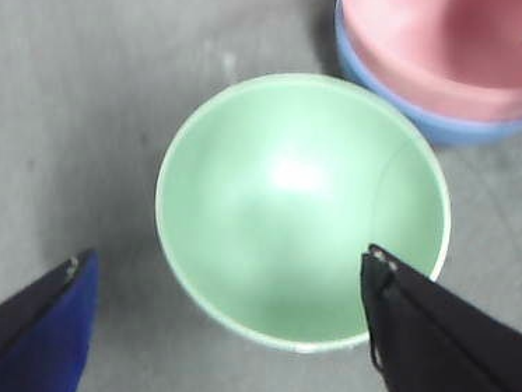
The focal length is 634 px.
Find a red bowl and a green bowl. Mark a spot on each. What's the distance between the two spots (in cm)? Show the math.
Red bowl: at (466, 4), depth: about 43.9 cm
Green bowl: at (300, 203), depth: about 38.7 cm
Gap in the image plane: about 17.8 cm
Depth gap = 43.9 - 38.7 = 5.2 cm
Distance = sqrt(gap in the image plane^2 + depth gap^2) = sqrt(17.8^2 + 5.2^2) = 18.5 cm
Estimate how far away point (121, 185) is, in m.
0.407
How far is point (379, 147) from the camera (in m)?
0.355
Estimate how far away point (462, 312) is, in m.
0.099
